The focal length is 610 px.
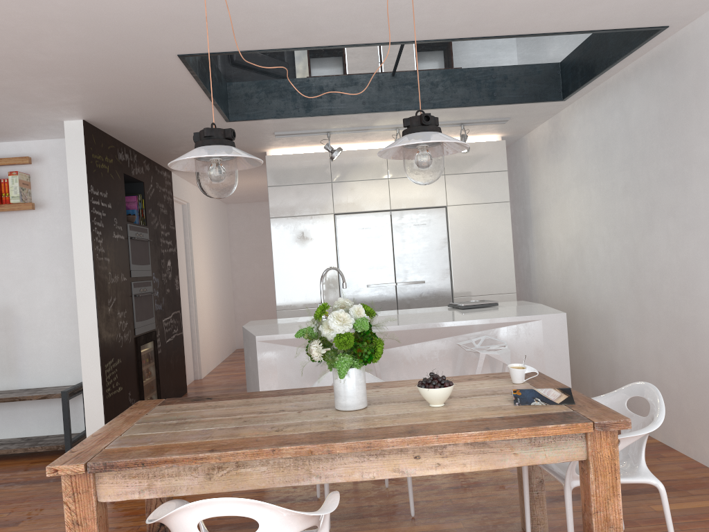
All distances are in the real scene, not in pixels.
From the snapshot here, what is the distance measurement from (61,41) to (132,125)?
1.77 meters

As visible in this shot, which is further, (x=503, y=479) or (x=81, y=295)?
(x=81, y=295)

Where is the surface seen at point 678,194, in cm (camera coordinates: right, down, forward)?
(192, -42, 363)

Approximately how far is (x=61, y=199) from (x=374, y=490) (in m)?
3.45

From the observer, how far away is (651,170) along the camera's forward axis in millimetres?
3910

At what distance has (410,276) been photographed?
241 inches

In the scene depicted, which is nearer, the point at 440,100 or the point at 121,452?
the point at 121,452

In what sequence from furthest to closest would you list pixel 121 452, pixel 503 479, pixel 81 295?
pixel 81 295, pixel 503 479, pixel 121 452

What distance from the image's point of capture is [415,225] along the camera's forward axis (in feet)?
20.1

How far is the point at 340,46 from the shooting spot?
335 cm

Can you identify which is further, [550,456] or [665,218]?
[665,218]

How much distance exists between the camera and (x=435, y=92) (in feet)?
16.0

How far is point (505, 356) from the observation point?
3.86m

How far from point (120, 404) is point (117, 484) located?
304 centimetres

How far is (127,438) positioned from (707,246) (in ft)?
10.1

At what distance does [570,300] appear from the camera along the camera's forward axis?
5408mm

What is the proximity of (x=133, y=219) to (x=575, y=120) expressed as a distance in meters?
3.89

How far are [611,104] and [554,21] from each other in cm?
140

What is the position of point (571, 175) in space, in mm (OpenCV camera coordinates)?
(1836, -764, 5194)

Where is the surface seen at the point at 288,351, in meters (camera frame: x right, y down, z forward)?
(-0.45, 0.58, 4.19)

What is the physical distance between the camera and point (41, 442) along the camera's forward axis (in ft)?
15.7

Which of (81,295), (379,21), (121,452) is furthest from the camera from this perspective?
(81,295)

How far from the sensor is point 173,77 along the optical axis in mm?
3691
